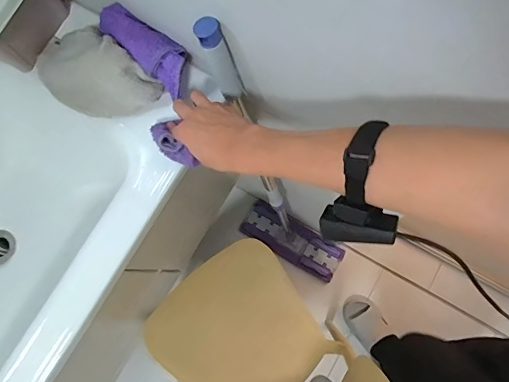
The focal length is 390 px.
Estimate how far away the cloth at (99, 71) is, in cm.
54.8
